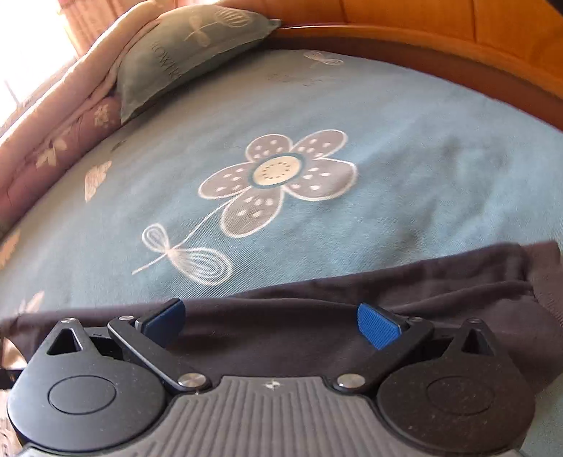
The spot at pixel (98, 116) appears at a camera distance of 545 mm.
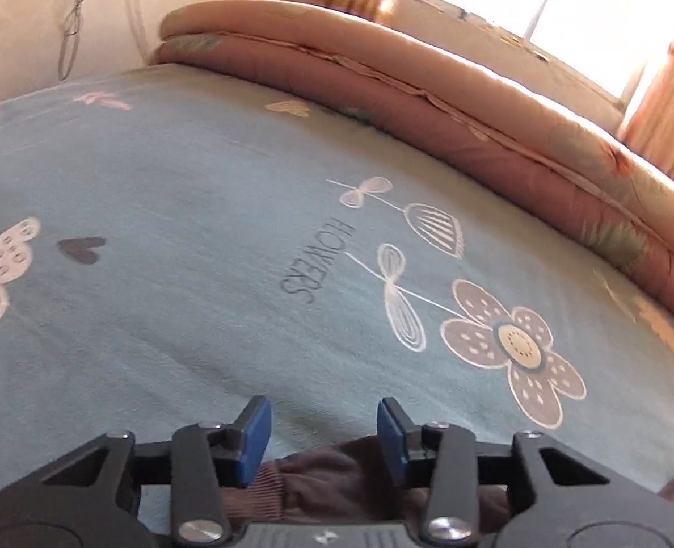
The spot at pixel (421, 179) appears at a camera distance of 643 mm.
